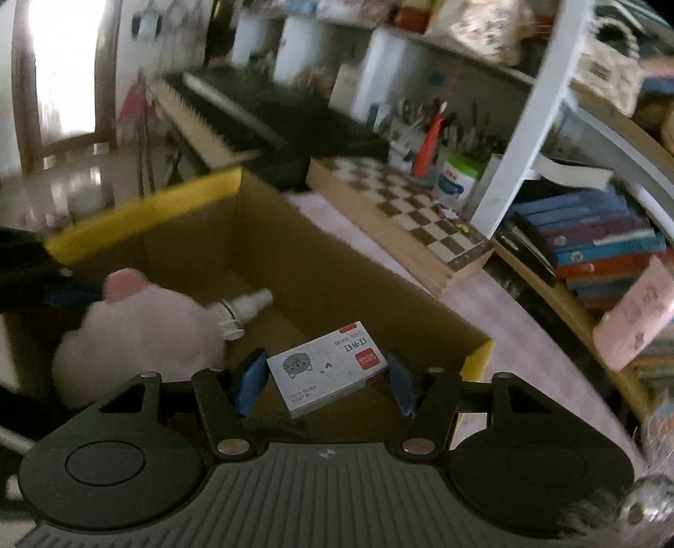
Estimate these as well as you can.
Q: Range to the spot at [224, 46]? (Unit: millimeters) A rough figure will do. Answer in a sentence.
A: Seen from the camera, the spot at [224, 46] lies at a depth of 1515 mm.
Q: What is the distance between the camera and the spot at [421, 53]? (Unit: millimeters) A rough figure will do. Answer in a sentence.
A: The spot at [421, 53] has a depth from the camera of 620 mm.
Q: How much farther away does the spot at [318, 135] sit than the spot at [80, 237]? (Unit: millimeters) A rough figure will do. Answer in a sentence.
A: Along the viewing axis, the spot at [318, 135] lies beyond the spot at [80, 237] by 402 mm.
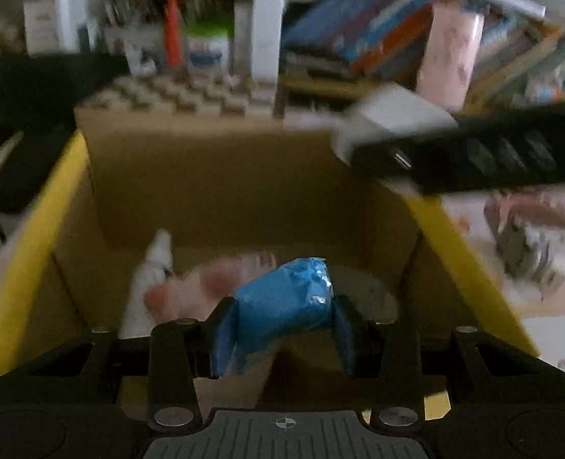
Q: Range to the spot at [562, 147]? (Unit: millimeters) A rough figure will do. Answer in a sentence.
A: Seen from the camera, the spot at [562, 147] lies at a depth of 66 mm.
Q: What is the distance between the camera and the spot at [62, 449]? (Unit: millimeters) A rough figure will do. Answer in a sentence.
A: The spot at [62, 449] has a depth from the camera of 48 mm.
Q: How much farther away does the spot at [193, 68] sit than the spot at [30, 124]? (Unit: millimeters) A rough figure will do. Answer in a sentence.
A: Along the viewing axis, the spot at [193, 68] lies beyond the spot at [30, 124] by 182 mm.
